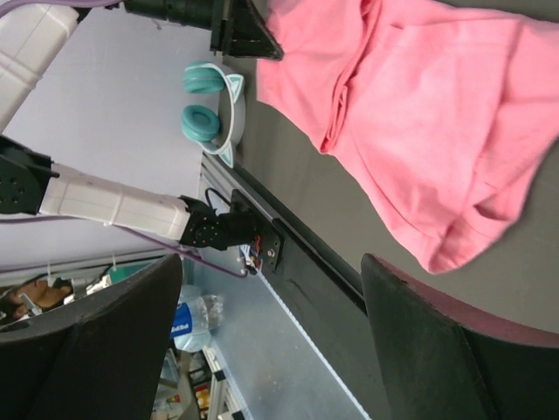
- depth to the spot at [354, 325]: 439 mm.
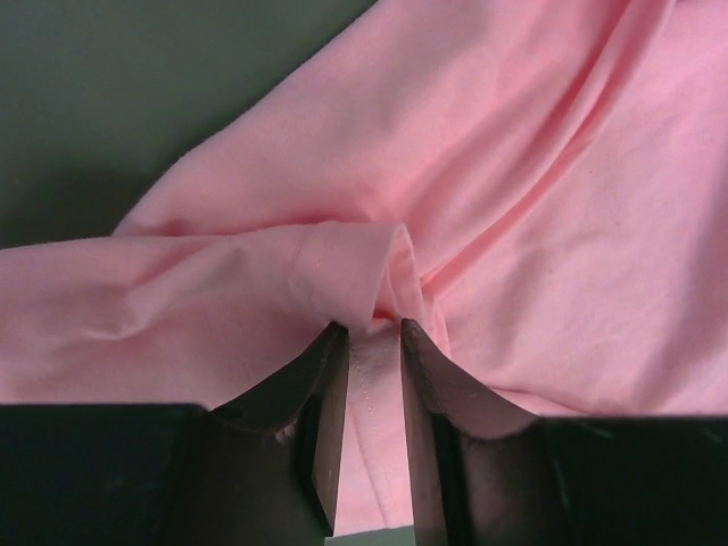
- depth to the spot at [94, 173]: 139 mm.
